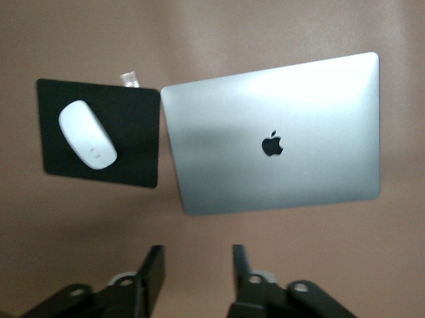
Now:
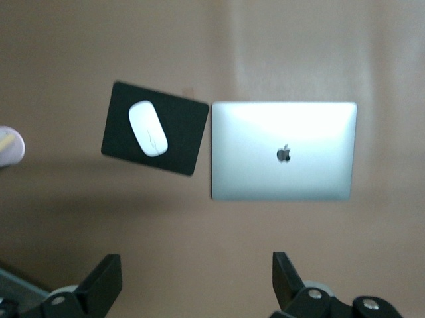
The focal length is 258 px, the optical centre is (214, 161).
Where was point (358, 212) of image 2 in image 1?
[394, 212]
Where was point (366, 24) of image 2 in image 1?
out of view
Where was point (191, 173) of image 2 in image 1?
[154, 184]
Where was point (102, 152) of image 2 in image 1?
[46, 171]
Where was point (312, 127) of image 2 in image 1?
[310, 100]
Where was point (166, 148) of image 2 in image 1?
[115, 156]
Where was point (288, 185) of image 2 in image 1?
[285, 186]
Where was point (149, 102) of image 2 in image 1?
[82, 101]
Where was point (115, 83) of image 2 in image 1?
[38, 82]
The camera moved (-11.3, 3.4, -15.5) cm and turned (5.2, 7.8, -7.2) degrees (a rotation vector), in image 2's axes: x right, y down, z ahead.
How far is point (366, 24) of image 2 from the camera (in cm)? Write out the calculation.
In image 1: out of view, so can't triangulate
Estimated depth ~ 51.2 cm
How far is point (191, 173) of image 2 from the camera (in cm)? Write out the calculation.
In image 1: (154, 184)
Lens distortion: small
With the camera's turn undone = (154, 184) rotated by (-5.2, -7.8, 7.2) degrees = (111, 199)
Parallax in x = 111 - 191 = -80 px
Pixels from centre = 111 - 214 = -103 px
Depth = (focal length * move right - pixels from centre * move ahead) / parallax = (258 * (-11.3) - (-103) * (-15.5)) / (-80) = (-2915.4 - 1596.5) / (-80) = -4511.9 / (-80) = 56.4 cm
